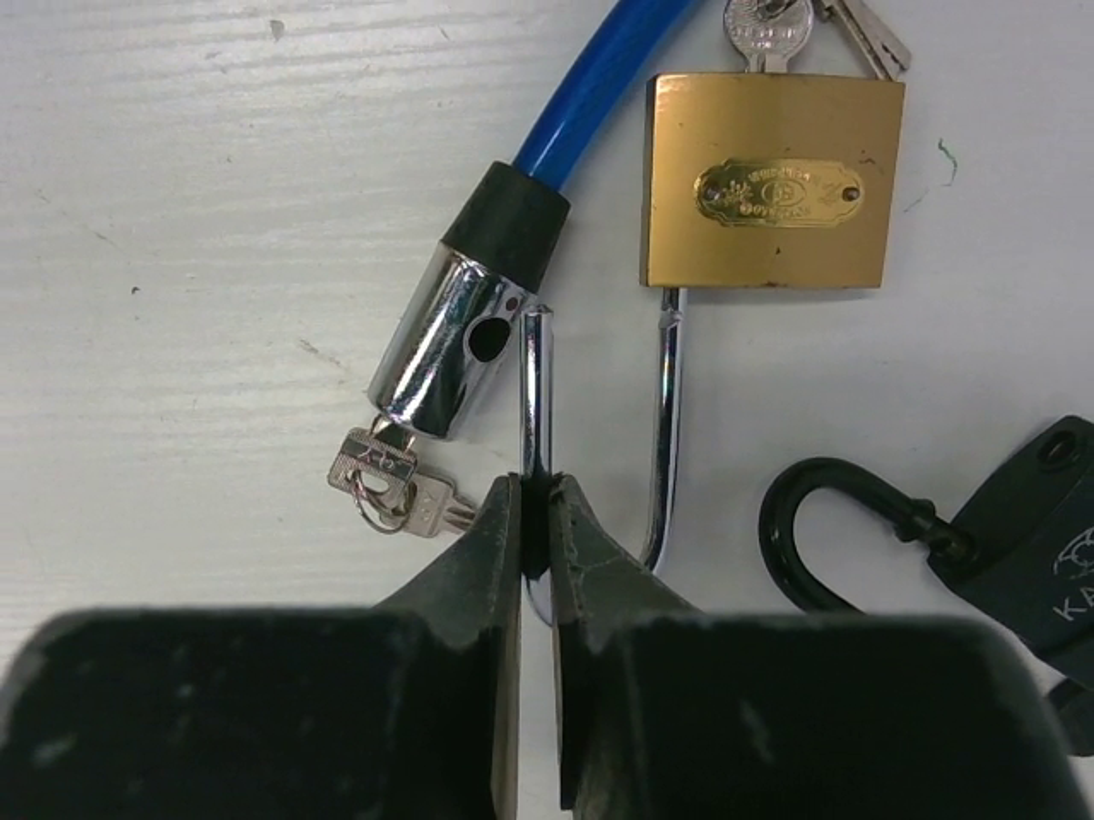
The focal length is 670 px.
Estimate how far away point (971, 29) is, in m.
0.15
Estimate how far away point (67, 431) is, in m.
0.17
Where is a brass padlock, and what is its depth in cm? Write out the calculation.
Position in the image: (770, 166)
Edge pixels: (646, 178), (893, 186)
Span in pixels = sqrt((893 - 646)^2 + (186 - 178)^2) = 247 px
True span: about 5.4 cm
Distance = focal length * true span / span in pixels = 670 * 5.4 / 247 = 14.6 cm
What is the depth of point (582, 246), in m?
0.16
